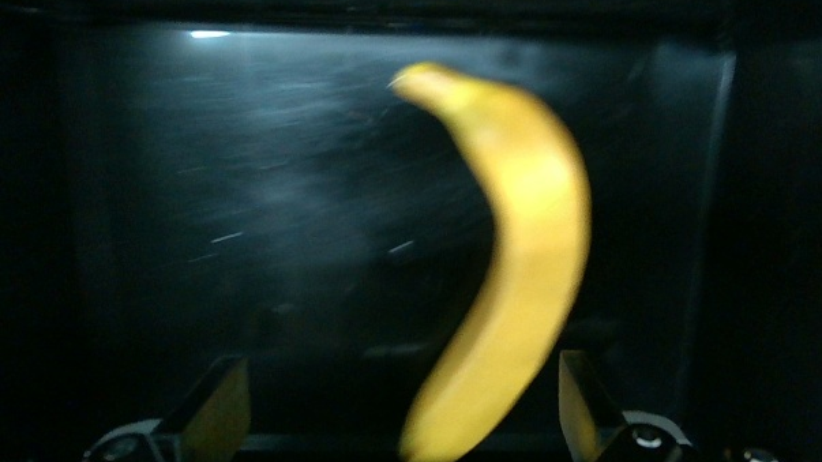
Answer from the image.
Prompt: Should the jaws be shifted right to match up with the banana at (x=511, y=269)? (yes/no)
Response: yes

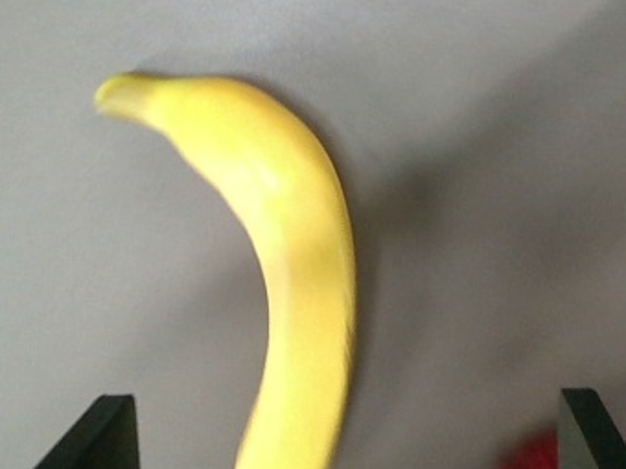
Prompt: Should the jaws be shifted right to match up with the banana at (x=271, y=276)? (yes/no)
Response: no

